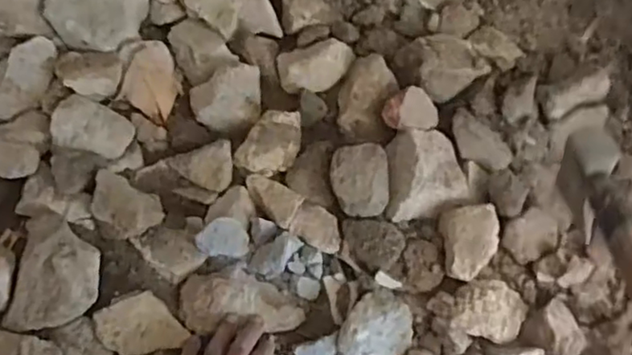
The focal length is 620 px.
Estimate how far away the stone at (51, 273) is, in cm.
63.0
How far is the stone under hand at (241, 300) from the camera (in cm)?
65.3
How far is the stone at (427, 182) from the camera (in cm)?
66.9
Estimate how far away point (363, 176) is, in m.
0.647
